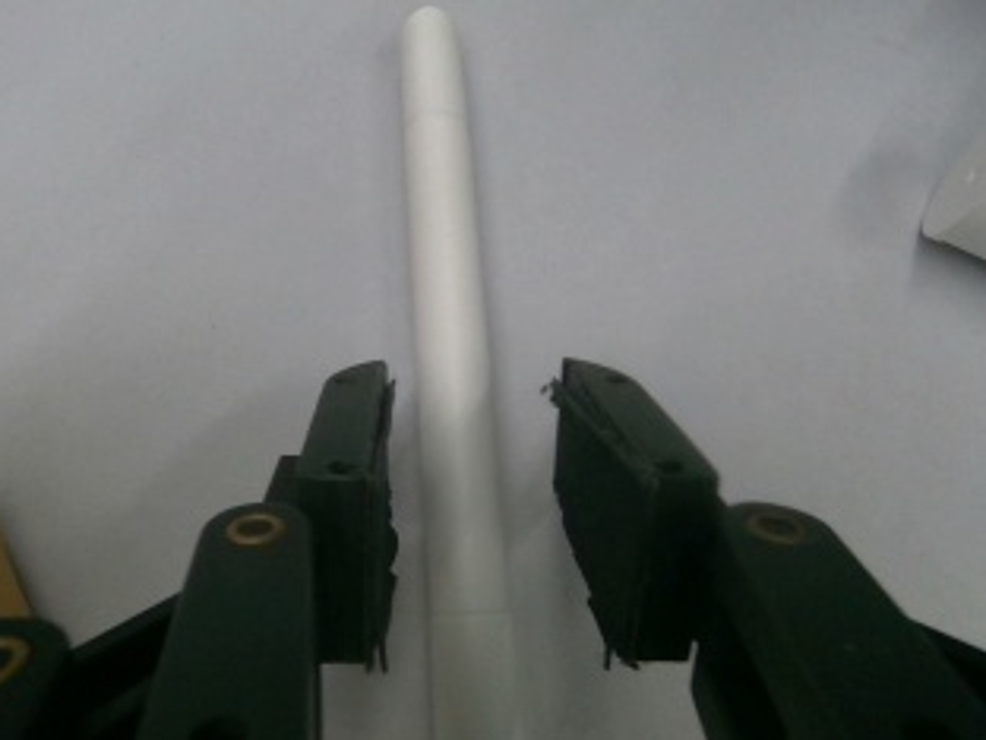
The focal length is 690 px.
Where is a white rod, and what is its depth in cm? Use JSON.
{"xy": [472, 678], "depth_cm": 9.7}
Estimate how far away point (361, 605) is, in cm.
7.6
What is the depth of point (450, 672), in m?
0.098
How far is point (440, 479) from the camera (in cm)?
10.9
